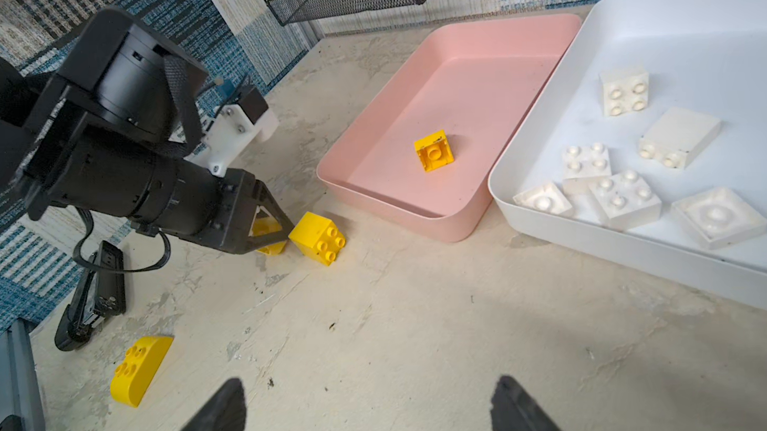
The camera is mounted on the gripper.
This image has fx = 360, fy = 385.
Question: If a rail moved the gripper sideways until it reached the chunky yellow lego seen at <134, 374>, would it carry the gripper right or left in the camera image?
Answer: left

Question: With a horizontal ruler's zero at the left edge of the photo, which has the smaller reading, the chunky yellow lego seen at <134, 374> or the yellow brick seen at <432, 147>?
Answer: the chunky yellow lego

